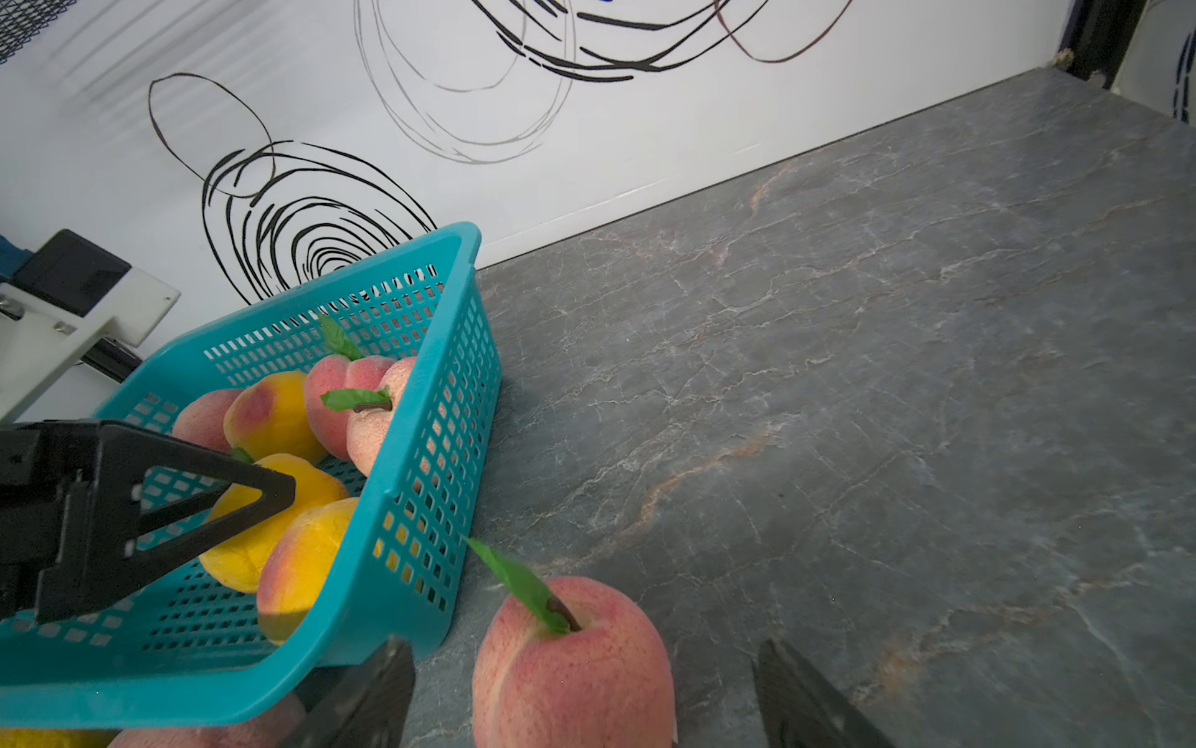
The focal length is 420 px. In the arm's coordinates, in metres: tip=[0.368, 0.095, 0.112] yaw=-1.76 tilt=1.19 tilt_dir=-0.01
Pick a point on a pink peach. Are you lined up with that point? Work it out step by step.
Pink peach: at (569, 674)
Going straight down, the gripper lands at: (670, 659)
Offset right in the image ≈ -0.025 m
Offset up in the image ≈ -0.007 m
Image right, in the arm's axes = (cos(yaw), sin(yaw)) = (cos(-1.76), sin(-1.76)) = (-0.188, -0.982)
Image up, in the arm's axes = (-sin(yaw), cos(yaw)) = (0.982, -0.188)
Move = offset right × image right + offset up × image up = -0.025 × (-0.188, -0.982) + (-0.007) × (0.982, -0.188) = (-0.002, 0.026) m
Target = tip + move = (0.368, 0.095) + (-0.002, 0.026) = (0.366, 0.121) m
Length of the move = √((-0.002)² + 0.026²) = 0.026 m
Lined up (within 0.02 m)? 0.026 ≥ 0.02, so no
